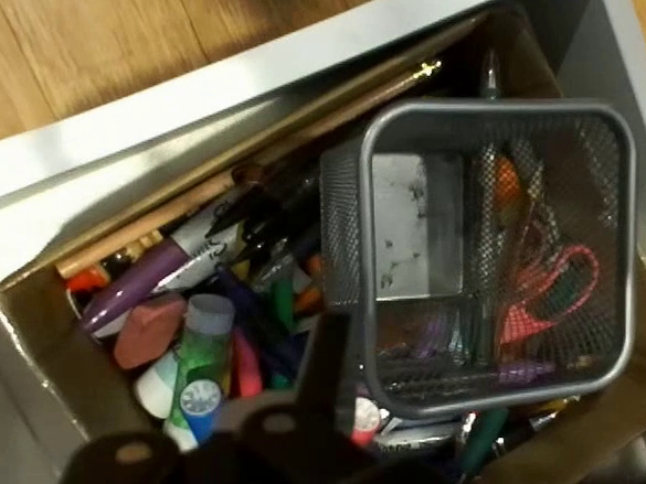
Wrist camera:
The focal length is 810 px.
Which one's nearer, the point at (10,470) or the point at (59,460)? the point at (10,470)
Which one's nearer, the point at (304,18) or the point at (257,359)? the point at (257,359)
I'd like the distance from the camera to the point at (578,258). 37.7 centimetres
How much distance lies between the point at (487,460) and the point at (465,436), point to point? 2.0 centimetres
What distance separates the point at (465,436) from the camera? 37.2 centimetres
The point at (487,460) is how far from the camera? 38.0 centimetres
